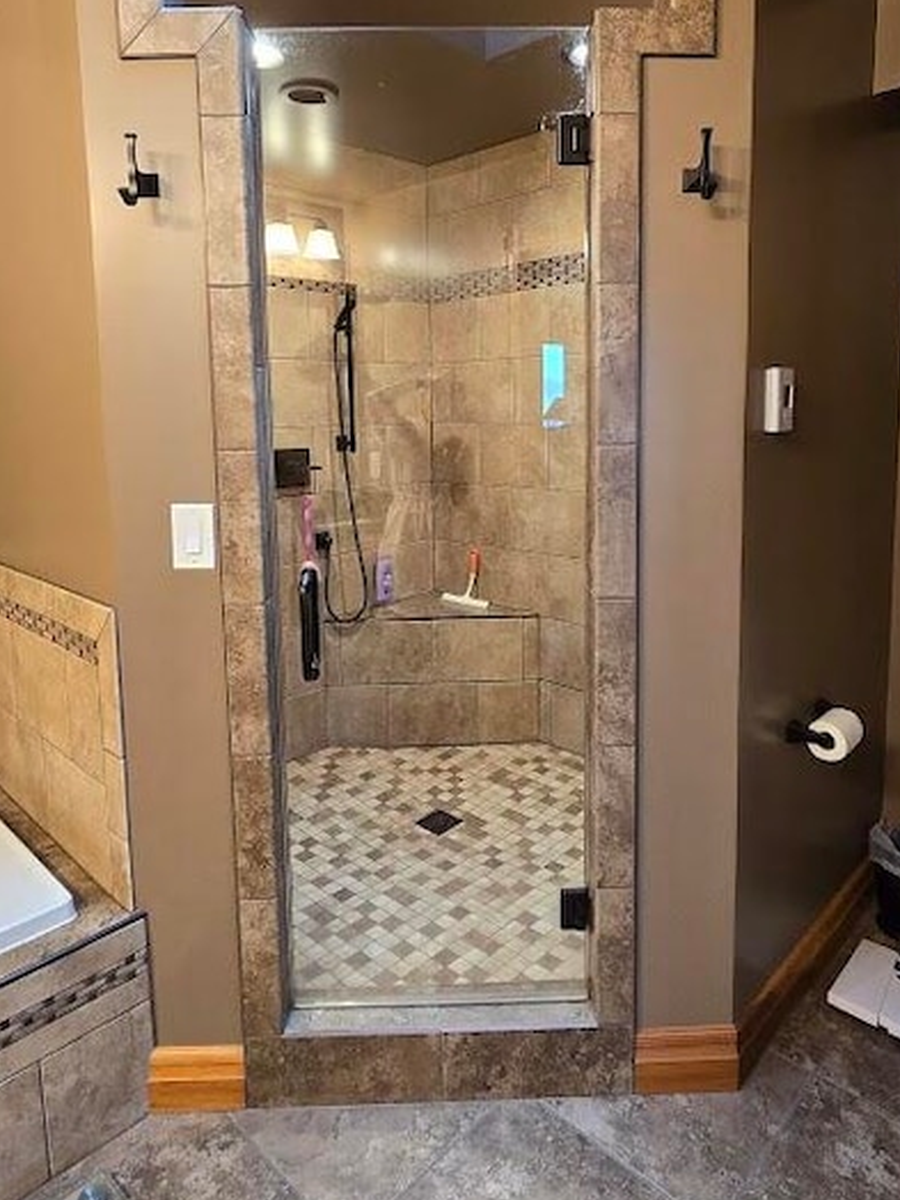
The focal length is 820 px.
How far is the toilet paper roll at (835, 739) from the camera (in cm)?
188.8
